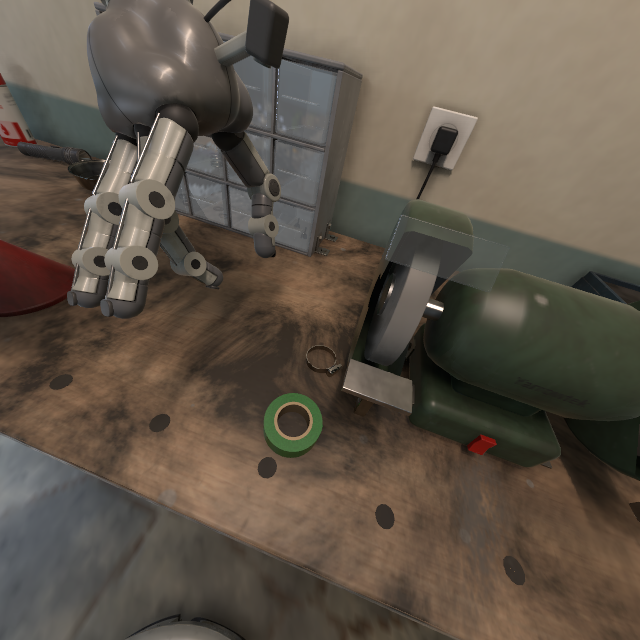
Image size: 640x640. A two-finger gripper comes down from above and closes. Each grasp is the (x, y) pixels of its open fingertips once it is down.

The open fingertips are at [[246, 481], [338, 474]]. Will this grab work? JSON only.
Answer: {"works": false, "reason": "misses"}

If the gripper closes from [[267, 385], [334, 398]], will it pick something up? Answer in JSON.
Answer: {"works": false, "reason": "slips"}

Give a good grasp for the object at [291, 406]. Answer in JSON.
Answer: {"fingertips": [[255, 417], [329, 435]]}

